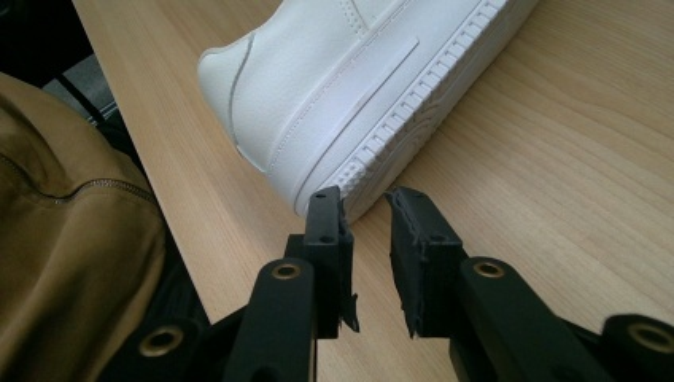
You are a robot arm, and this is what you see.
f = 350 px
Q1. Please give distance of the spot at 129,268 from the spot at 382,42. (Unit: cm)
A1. Approximately 26 cm.

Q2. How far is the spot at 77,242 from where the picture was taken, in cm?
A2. Somewhere near 25 cm.

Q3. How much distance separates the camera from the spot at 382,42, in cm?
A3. Its depth is about 13 cm.

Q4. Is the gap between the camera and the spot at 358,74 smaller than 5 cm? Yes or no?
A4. no

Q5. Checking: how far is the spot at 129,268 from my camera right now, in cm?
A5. Roughly 27 cm.

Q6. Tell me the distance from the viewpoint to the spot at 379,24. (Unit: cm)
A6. It's roughly 13 cm from the lens.

